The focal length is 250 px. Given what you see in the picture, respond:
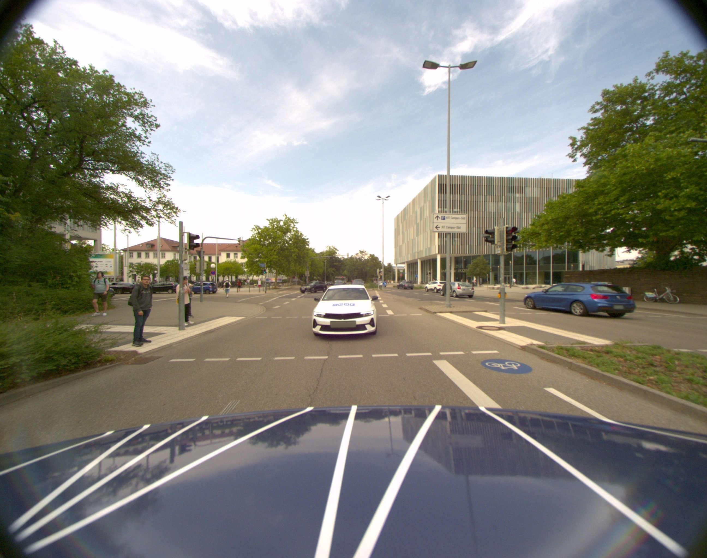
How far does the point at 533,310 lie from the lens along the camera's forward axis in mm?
13094

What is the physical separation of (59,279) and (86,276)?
1.62 metres

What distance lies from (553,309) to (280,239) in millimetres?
33820

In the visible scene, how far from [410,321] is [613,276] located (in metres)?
20.3

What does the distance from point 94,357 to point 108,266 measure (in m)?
41.0

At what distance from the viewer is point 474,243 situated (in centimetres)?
6313

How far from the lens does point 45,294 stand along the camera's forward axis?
372 inches

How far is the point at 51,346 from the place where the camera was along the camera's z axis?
4218 mm

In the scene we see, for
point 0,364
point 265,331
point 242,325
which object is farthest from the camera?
point 242,325

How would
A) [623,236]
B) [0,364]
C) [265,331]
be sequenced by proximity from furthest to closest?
[623,236] → [265,331] → [0,364]

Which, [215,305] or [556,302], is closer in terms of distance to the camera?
[556,302]

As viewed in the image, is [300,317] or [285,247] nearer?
[300,317]

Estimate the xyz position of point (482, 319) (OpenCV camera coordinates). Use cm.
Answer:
(500, 148, 970)

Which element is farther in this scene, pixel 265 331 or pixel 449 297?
pixel 449 297

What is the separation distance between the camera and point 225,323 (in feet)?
33.2

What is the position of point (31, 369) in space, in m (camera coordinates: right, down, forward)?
(-4.60, 1.24, 3.53)

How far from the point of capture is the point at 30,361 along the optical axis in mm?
3668

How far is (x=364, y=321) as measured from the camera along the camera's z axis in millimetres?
6415

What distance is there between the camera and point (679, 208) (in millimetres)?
11746

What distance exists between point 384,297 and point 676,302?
18.3 meters

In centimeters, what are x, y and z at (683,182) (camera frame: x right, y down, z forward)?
(1592, -479, 1203)

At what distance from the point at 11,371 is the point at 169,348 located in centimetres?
318

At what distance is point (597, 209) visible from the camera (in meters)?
15.2
